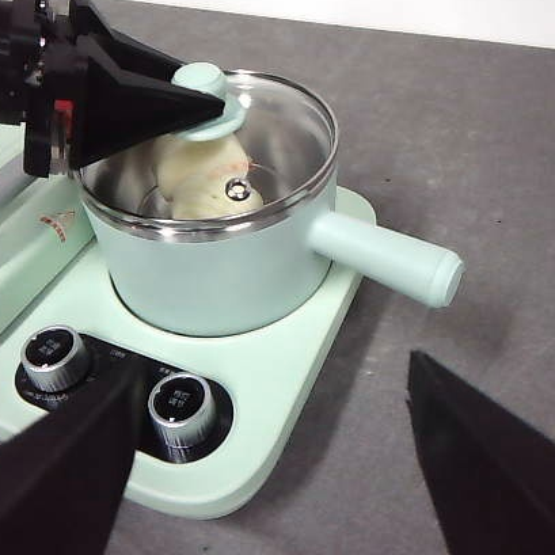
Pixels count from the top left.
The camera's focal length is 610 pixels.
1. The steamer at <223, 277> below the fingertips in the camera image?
Nope.
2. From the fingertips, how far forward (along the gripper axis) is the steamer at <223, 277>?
19.7 cm.
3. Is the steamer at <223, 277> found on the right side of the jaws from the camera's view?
Nope.
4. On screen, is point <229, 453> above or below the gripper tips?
Below.
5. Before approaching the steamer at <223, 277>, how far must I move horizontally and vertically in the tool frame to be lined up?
Left 2.8 cm and down 7.4 cm.
